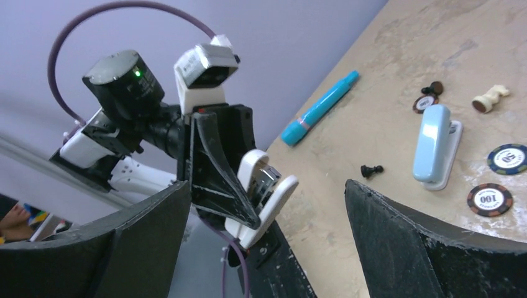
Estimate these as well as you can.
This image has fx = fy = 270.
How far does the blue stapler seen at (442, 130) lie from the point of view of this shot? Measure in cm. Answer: 33.4 centimeters.
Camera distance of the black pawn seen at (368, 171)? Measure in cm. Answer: 43.2 centimeters.
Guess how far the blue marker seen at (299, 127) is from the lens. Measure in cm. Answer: 65.0 centimeters.
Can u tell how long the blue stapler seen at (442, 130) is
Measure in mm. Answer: 107 millimeters.
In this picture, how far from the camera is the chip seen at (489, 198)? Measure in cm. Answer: 29.1 centimeters.
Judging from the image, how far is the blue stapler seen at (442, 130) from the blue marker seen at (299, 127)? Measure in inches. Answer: 13.7 inches.
